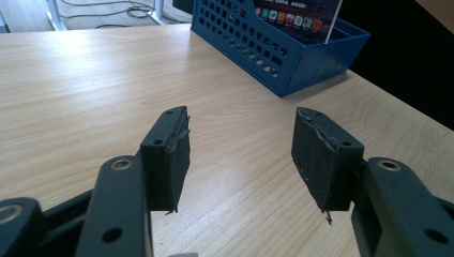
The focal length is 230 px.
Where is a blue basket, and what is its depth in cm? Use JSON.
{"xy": [287, 64], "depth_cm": 34.8}
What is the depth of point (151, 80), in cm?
32.6
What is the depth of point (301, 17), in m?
0.37
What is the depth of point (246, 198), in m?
0.23
